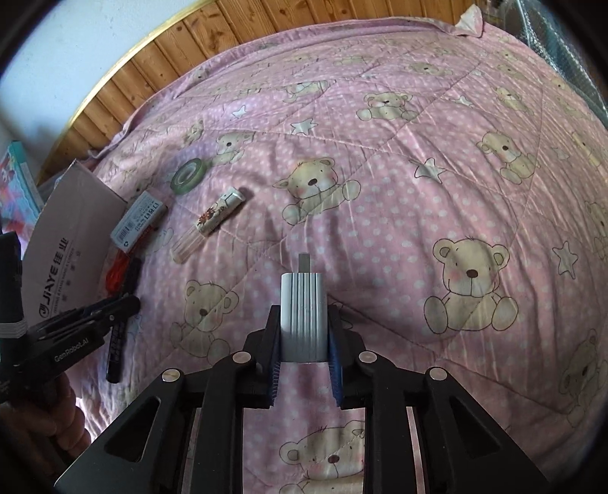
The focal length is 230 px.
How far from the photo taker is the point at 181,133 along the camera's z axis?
31.8 centimetres

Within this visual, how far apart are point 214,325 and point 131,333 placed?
0.109m

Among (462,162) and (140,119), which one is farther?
(140,119)

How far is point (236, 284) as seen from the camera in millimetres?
155

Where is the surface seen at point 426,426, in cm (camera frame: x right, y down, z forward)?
(3.7, 5.2, 4.7)

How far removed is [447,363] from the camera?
0.093 m

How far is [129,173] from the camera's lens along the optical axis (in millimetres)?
346

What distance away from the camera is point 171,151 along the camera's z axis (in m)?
0.297

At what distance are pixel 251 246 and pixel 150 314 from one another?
0.115m

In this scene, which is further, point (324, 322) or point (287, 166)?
point (287, 166)

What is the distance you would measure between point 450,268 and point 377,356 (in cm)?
7.5

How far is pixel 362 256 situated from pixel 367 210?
3.3cm

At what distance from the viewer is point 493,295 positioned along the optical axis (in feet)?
0.317

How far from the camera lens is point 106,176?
1.329ft

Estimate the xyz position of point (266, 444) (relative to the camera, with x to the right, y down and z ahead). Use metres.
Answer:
(-0.020, 0.110, 0.100)

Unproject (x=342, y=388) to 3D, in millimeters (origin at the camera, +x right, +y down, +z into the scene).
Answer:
(13, 43, 64)

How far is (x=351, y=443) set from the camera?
0.089m

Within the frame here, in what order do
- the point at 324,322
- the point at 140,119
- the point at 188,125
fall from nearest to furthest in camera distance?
1. the point at 324,322
2. the point at 188,125
3. the point at 140,119

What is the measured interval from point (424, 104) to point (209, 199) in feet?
0.770

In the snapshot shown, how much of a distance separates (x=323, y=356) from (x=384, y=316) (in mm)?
43

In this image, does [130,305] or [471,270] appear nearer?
[471,270]

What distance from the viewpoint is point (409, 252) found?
126 mm

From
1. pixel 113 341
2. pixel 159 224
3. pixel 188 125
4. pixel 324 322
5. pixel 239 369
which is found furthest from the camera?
pixel 188 125
